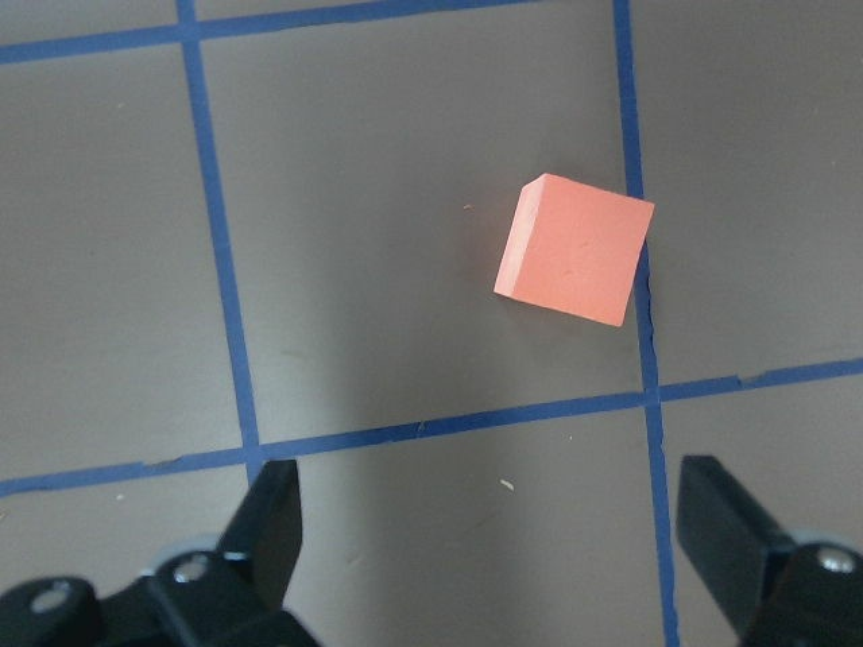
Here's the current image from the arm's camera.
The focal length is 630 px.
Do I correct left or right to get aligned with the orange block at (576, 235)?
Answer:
Right
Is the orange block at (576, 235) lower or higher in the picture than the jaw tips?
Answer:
Higher
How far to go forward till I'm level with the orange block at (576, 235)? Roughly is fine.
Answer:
17cm
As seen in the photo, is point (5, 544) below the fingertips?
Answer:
Yes
